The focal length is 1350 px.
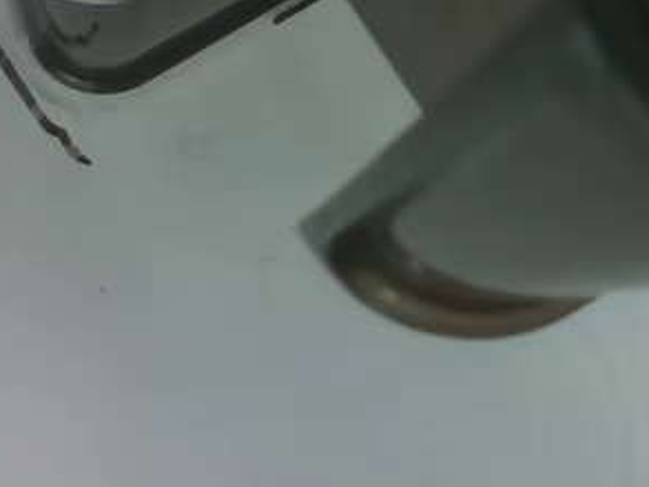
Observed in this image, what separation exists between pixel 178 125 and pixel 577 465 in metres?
0.12

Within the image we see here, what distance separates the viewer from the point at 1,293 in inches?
12.11

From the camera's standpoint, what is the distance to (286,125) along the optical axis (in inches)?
12.13

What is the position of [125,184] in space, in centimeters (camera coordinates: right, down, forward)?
(-4.5, -1.3, 30.7)

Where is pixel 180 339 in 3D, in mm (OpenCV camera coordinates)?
(-33, 22, 311)

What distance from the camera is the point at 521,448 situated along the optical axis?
0.32m

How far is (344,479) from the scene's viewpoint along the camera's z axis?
0.32m

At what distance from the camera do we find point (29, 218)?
1.006ft

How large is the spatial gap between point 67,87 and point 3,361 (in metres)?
0.06

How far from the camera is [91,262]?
30.8 cm

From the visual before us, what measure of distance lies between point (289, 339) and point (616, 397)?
77 mm

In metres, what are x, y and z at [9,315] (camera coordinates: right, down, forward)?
(-0.071, 0.016, 0.308)

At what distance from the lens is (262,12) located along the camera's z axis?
0.30 meters

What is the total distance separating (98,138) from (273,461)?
0.08m

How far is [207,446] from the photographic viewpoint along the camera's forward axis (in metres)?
0.31

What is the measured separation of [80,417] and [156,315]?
29 mm

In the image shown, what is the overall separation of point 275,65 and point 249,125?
1.5 cm

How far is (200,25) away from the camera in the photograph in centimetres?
29.3
